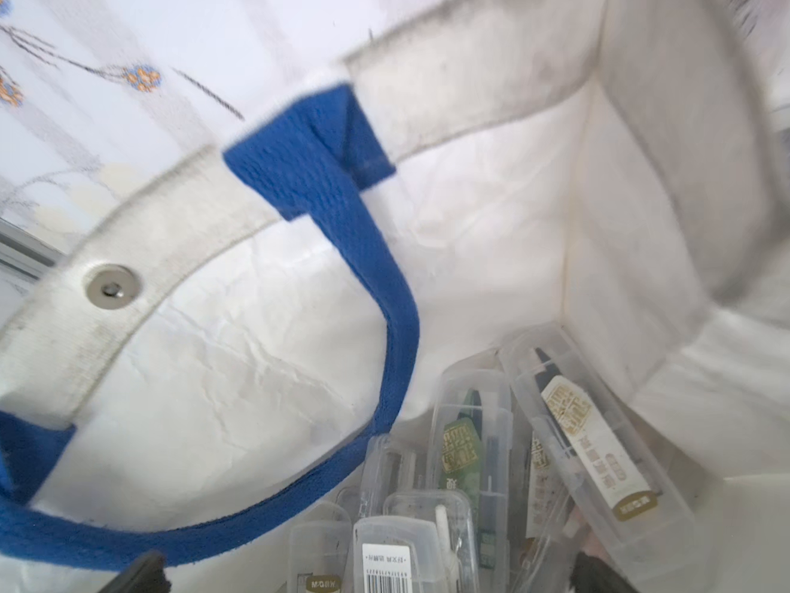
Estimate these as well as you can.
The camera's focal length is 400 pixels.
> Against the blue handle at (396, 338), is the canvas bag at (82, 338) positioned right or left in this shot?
left
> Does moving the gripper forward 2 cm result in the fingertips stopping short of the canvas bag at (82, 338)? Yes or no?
Yes
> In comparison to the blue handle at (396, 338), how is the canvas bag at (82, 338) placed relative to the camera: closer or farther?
closer
